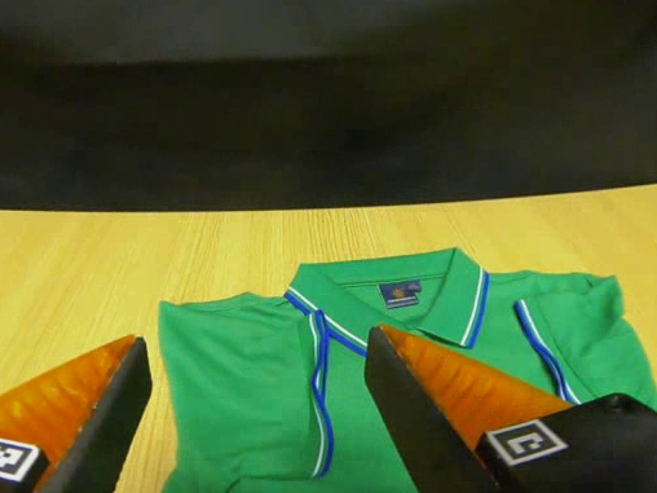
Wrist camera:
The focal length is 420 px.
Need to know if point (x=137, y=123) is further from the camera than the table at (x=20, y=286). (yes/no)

Yes.

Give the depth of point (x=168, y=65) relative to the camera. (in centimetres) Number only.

32.2

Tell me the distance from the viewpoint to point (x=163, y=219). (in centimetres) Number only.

42.6

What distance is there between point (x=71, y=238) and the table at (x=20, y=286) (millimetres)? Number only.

91

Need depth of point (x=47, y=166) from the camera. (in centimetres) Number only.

36.6

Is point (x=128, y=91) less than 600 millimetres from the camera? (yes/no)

Yes.

